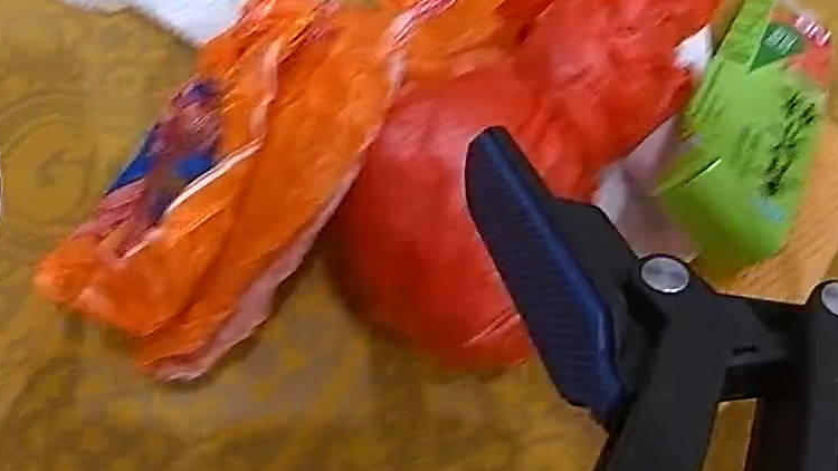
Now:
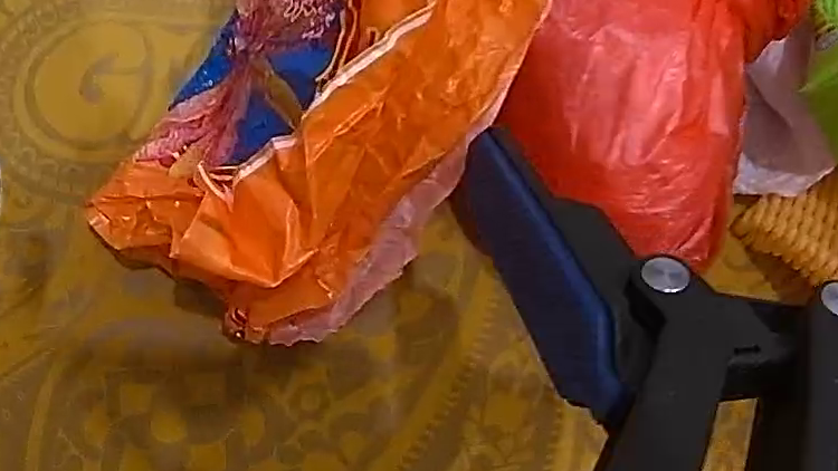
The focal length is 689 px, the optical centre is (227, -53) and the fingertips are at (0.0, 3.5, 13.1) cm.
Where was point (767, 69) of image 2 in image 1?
[641, 165]
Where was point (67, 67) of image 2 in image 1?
[29, 158]
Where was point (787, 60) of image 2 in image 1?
[658, 158]
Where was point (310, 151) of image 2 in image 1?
[169, 240]
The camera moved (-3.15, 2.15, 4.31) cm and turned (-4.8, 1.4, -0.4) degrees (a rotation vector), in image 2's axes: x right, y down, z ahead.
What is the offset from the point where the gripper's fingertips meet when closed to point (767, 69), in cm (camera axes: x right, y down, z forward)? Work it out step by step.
In image 1: (641, 165)
Lens distortion: too large to triangulate
Depth by eye ≈ 16.5 cm
Right of the camera ≈ 17.0 cm
Down from the camera ≈ 3.9 cm
Offset = (right, down, depth) − fingertips = (17.0, 3.9, 16.5) − (0.0, 3.5, 13.1) = (17.0, 0.4, 3.4) cm
Between the fingers? no
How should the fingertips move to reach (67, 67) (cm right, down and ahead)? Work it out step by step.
In image 1: (29, 158)
Lens distortion: too large to triangulate
Depth by eye ≈ 19.5 cm
Right of the camera ≈ -4.7 cm
Down from the camera ≈ 3.5 cm
Offset = (right, down, depth) − fingertips = (-4.7, 3.5, 19.5) − (0.0, 3.5, 13.1) = (-4.7, 0.0, 6.4) cm
Between the fingers? no
